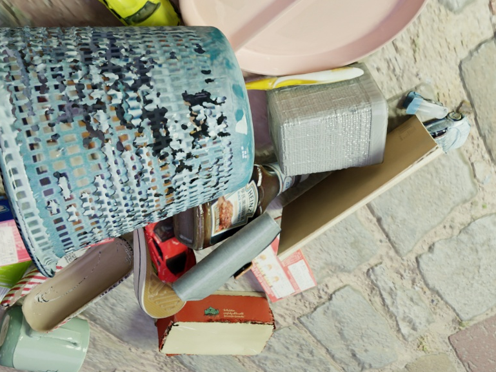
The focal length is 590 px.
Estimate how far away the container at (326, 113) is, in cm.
65.5
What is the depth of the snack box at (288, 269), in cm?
85.5
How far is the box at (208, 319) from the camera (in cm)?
88.8
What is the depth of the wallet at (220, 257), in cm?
66.5
